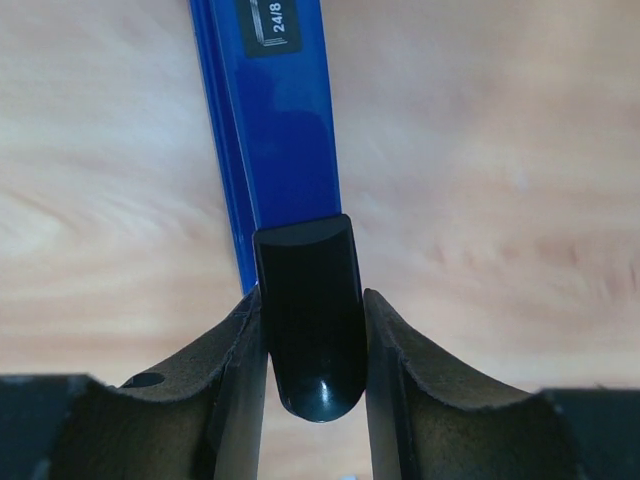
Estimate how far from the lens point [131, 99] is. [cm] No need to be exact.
14 centimeters

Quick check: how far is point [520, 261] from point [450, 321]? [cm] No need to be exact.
5 centimeters

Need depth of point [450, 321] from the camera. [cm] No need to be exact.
23 centimeters

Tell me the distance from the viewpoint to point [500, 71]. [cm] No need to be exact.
15 centimeters

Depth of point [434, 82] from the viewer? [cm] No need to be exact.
15 centimeters

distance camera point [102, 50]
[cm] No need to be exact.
13 centimeters

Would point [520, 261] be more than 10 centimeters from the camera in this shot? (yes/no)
yes

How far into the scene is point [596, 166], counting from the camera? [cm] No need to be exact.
18 centimeters

